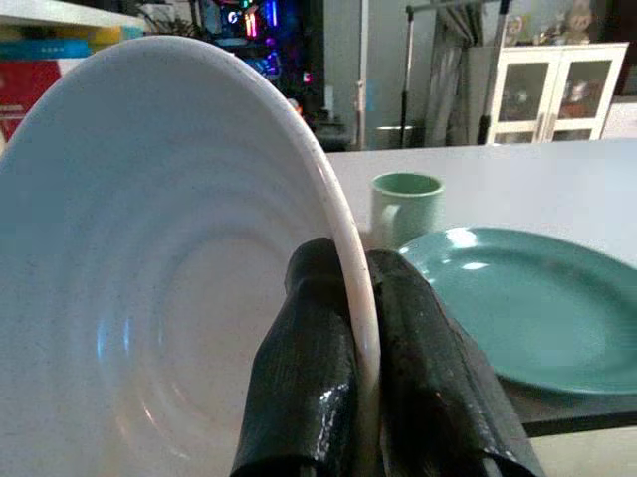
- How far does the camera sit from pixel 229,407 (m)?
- roughly 0.133 metres
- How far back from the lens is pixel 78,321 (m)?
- roughly 0.145 metres
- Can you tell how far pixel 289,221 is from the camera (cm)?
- roughly 11.7 centimetres
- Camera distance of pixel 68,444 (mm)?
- roughly 135 millimetres
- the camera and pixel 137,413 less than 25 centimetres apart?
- yep
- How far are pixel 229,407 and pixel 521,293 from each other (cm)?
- roughly 32.5 centimetres
